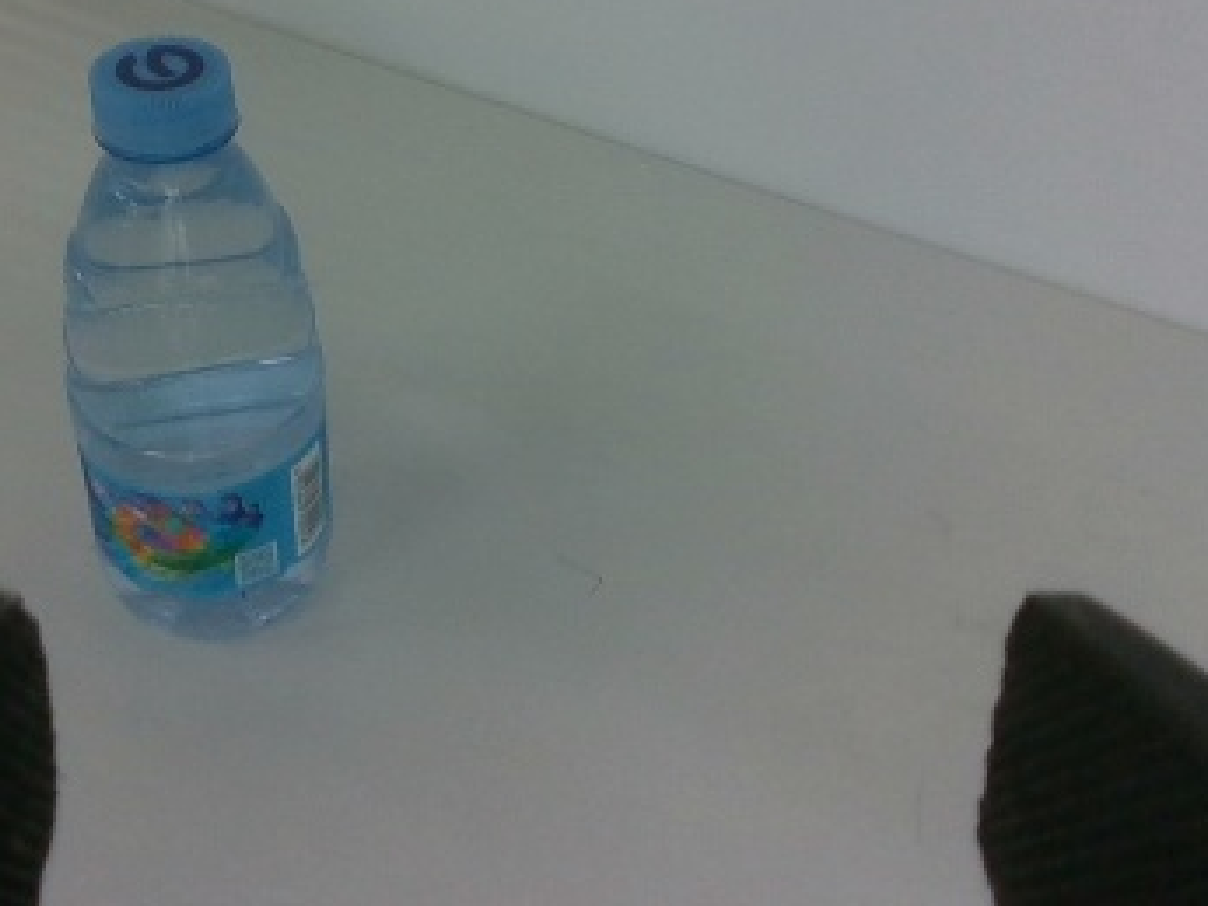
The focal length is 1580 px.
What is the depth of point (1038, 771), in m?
0.11
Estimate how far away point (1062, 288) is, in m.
0.56
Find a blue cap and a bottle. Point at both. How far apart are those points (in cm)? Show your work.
Blue cap: pixel (159, 85), depth ≈ 34.2 cm
Bottle: pixel (190, 334), depth ≈ 36.6 cm
Offset across the image ≈ 5.5 cm
Depth offset = 36.6 - 34.2 = 2.4 cm
Distance = √(offset across the image² + depth offset²) = √(5.5² + 2.4²) = 6.0 cm
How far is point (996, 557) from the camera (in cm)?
46.2
